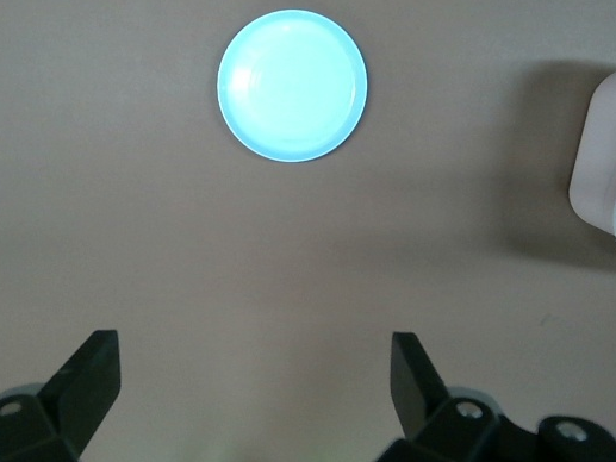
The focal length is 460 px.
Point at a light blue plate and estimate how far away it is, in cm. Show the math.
Location: (292, 82)
Edge pixels: (291, 10), (291, 161)
Apparent size = 161 − 10 = 151 px
Actual size ≈ 18.6 cm
Distance = focal length × actual size / apparent size = 460 × 18.6 / 151 = 56.7 cm
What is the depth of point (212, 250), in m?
0.624
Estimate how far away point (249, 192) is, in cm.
61.1
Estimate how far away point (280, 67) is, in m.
0.578
